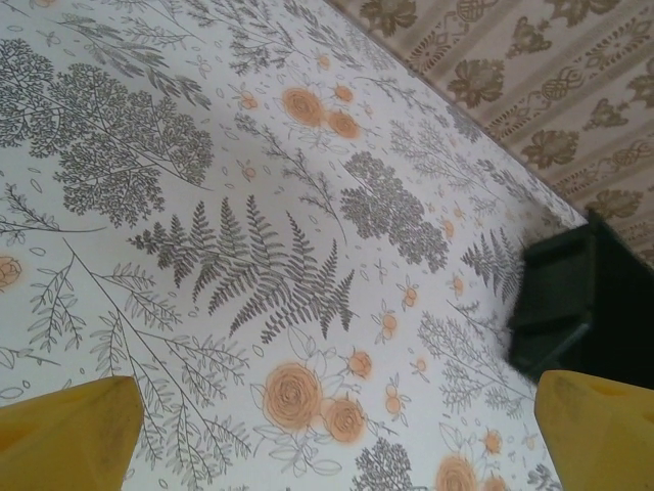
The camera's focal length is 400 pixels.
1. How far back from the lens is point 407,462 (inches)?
10.9 in
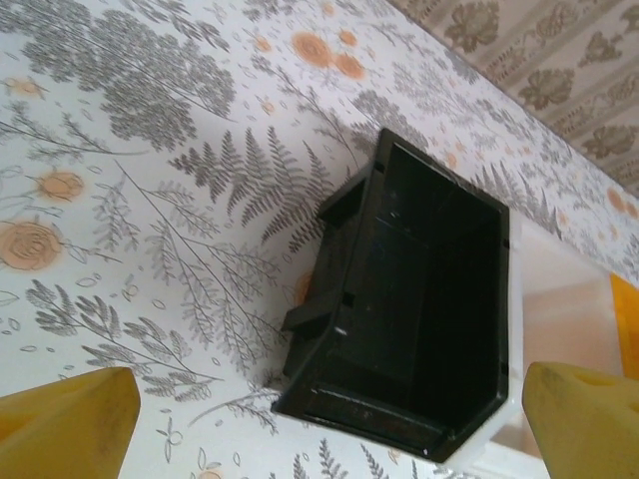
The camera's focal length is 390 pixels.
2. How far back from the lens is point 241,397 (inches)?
9.0 in
